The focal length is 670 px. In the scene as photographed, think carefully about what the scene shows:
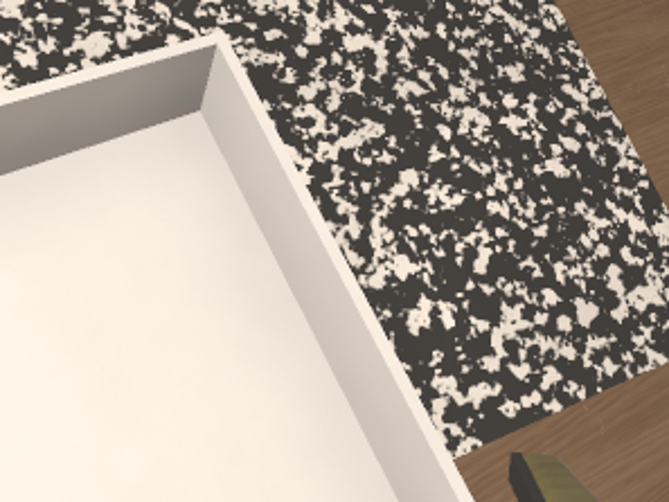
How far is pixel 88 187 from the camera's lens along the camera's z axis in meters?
0.259

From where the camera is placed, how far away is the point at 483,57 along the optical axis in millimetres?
345

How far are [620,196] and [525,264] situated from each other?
71 mm

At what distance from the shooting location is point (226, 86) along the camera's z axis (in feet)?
0.809

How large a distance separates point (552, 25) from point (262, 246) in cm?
21.4

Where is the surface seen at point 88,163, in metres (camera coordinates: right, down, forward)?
(-0.098, -0.035, 0.262)

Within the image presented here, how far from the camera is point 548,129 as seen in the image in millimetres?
343

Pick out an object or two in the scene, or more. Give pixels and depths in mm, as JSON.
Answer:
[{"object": "bin", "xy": [104, 422], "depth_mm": 236}]

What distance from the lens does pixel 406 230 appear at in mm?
300

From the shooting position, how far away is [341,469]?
10.12 inches

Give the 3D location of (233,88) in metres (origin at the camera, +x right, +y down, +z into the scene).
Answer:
(-0.037, -0.060, 0.242)

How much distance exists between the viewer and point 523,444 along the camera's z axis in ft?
0.940

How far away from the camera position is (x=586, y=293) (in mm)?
319
